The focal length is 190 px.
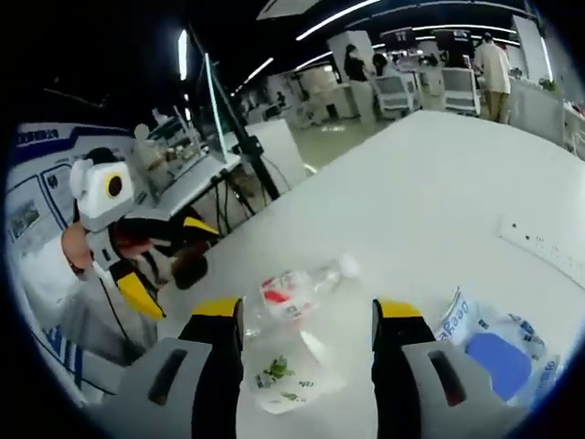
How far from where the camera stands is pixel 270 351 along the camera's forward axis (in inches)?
7.75

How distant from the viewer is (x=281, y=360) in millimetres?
136

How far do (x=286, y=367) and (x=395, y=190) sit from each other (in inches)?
13.35

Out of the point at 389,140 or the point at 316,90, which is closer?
the point at 389,140

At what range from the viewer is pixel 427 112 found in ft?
2.08

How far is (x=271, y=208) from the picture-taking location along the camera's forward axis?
46.6cm

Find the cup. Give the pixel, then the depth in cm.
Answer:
(283,376), 12.1 cm

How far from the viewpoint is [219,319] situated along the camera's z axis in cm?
7.6

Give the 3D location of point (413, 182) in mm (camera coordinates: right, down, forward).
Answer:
(221, -62, 340)

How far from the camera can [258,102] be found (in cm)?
435.0

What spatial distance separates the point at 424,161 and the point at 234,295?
0.48 metres

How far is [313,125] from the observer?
4.16 metres

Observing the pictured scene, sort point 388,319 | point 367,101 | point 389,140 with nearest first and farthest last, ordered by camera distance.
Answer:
point 388,319 → point 389,140 → point 367,101

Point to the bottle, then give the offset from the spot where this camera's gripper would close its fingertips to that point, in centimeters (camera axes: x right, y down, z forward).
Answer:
(293, 289), offset (-2.1, 2.8, 7.3)

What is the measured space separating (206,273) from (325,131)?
11.737 ft

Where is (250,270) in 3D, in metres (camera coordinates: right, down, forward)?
(-0.093, 0.101, 0.327)

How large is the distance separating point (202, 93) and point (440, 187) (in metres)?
0.56

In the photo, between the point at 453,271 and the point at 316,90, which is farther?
the point at 316,90

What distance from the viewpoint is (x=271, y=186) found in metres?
0.61
